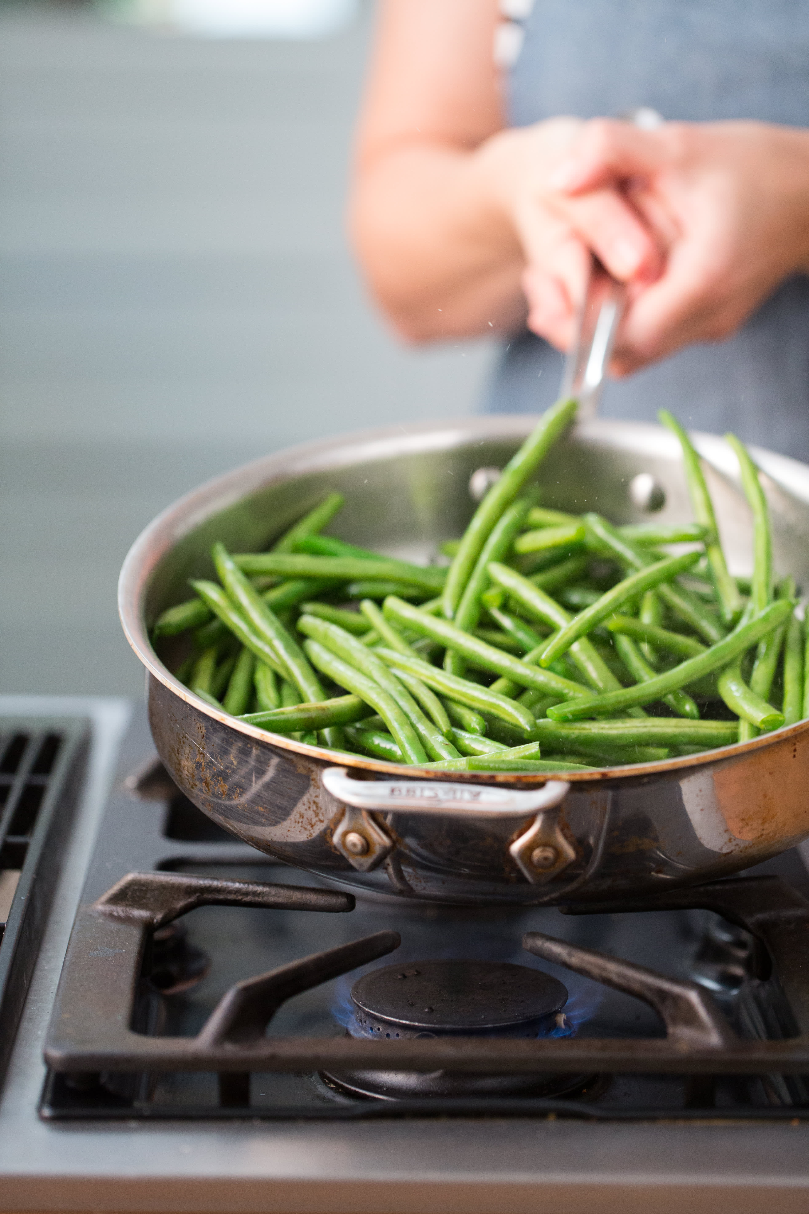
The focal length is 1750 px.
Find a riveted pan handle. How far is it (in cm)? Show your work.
Position in the image: (443, 797)
Edge pixels: (324, 787), (559, 801)
Size in pixels = sqrt((559 - 324)^2 + (801 - 787)^2) = 235 px
Physical size ≈ 8.9 cm
Distance from the camera = focal length * physical size / size in pixels = 1750 * 8.9 / 235 = 66.3 cm
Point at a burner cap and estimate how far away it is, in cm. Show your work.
Position in the image: (455, 998)
Edge pixels: (353, 1001), (567, 996)
Size in pixels = sqrt((567 - 353)^2 + (1001 - 996)^2) = 214 px
Physical size ≈ 9.0 cm
Distance from the camera = focal length * physical size / size in pixels = 1750 * 9.0 / 214 = 73.6 cm
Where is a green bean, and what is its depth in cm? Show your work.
Position in the image: (679, 670)
Edge pixels: (553, 719), (791, 607)
Size in pixels = sqrt((791 - 553)^2 + (719 - 607)^2) = 263 px
Physical size ≈ 12.1 cm
Distance from the camera = focal length * physical size / size in pixels = 1750 * 12.1 / 263 = 80.5 cm
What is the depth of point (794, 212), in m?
0.98
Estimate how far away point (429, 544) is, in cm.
100.8
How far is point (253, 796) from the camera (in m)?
0.72
